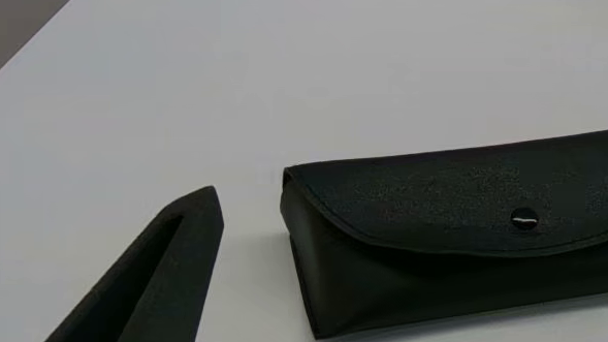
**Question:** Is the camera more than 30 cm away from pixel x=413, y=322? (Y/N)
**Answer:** N

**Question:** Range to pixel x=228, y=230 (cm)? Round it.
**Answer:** The depth is 31 cm.

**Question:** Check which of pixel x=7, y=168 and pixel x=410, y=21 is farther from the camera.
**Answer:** Pixel x=410, y=21 is the more distant one.

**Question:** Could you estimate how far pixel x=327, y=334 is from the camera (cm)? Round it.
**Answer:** Close to 24 cm.

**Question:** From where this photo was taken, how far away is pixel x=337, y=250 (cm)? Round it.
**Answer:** Its depth is about 25 cm.

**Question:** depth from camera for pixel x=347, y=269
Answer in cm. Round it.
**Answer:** Pixel x=347, y=269 sits about 24 cm away.

